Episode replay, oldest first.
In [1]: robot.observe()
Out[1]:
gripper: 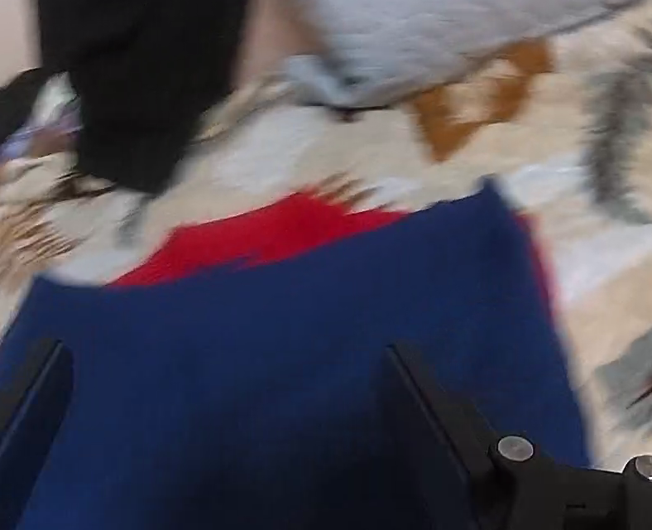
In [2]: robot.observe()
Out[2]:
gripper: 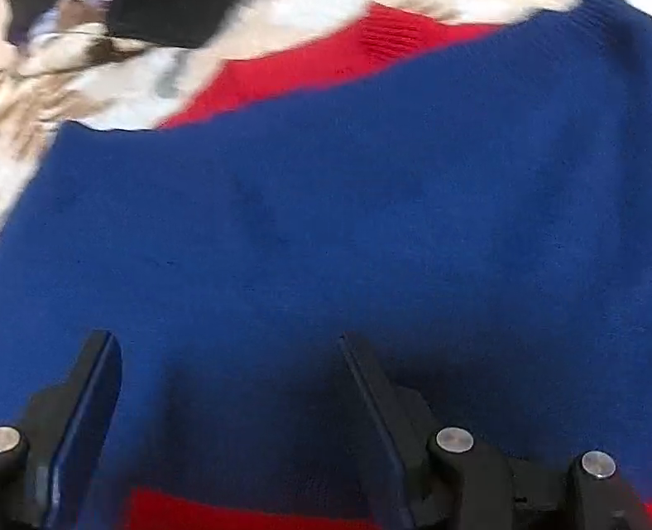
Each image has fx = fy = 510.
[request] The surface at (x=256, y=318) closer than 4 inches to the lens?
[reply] no
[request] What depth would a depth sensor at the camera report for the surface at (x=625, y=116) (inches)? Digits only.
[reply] 6.2
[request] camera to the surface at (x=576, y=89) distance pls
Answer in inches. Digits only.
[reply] 6.9
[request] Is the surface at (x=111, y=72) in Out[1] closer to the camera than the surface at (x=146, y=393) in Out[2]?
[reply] no
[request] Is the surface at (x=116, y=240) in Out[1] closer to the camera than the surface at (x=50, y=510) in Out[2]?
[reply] no
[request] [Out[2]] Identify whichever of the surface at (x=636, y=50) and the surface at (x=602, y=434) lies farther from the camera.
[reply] surface at (x=636, y=50)
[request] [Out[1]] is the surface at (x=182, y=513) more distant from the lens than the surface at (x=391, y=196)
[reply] no
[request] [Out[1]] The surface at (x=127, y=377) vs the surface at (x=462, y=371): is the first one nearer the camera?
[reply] no
